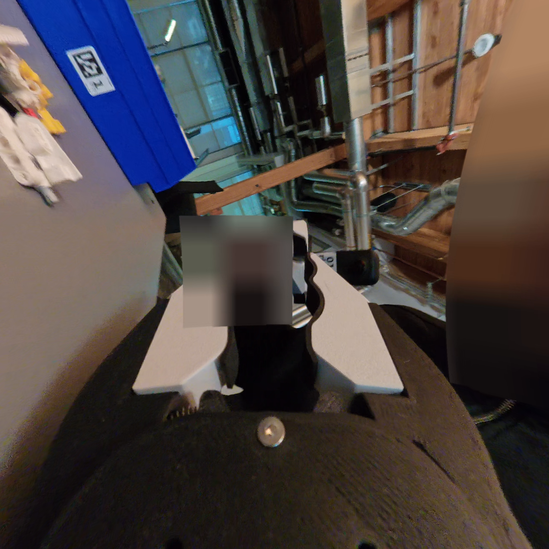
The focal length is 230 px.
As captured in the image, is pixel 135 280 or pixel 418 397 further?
pixel 135 280

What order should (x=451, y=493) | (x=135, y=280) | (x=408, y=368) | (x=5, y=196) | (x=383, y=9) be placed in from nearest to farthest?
(x=451, y=493)
(x=408, y=368)
(x=5, y=196)
(x=135, y=280)
(x=383, y=9)

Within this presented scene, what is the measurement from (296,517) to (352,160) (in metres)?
3.150

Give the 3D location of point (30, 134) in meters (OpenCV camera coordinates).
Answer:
(-0.127, -0.073, 0.120)

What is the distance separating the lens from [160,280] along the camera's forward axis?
321.4 centimetres

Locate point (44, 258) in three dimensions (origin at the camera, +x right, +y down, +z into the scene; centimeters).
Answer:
(-10.9, -0.8, 10.9)

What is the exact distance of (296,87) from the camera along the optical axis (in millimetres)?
3844

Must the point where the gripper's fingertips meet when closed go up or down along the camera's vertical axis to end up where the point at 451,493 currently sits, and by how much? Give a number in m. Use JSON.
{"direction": "down", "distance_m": 0.054}

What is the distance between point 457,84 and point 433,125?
3.036ft

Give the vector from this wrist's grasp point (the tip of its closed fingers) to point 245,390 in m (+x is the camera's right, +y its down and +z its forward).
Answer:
(-0.037, 0.162, 0.141)

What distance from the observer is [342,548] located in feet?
0.120

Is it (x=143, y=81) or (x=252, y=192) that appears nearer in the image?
(x=143, y=81)

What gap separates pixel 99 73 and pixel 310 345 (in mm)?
407

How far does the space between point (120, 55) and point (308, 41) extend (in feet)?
14.265

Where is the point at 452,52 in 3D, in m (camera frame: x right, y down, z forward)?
(1.633, -2.043, 2.116)

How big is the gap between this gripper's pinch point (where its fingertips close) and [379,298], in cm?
338.7

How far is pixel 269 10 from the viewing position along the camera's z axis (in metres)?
3.587

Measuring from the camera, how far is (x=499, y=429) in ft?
0.607

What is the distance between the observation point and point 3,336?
75 millimetres

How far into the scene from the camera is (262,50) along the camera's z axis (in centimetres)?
373.9

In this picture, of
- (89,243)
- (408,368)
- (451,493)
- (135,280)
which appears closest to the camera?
(451,493)

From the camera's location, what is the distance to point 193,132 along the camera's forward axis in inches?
109.37

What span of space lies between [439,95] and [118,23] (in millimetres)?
3192

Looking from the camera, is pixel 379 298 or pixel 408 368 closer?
pixel 408 368

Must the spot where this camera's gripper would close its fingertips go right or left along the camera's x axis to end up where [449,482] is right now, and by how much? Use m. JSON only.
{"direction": "right", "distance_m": 0.033}

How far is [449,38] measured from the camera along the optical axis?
209.3 centimetres
